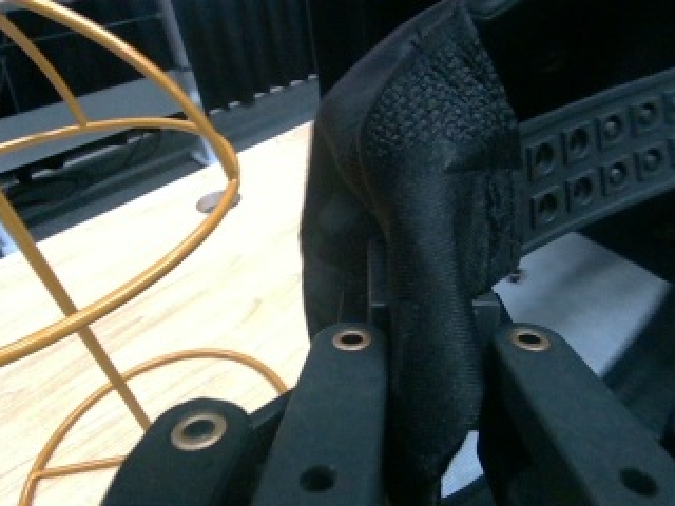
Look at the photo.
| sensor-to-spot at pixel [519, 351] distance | 70 millimeters |
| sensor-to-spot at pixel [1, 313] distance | 413 millimeters |
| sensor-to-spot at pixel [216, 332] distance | 365 millimeters |
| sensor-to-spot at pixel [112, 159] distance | 2112 millimeters |
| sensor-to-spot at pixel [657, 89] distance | 95 millimeters |
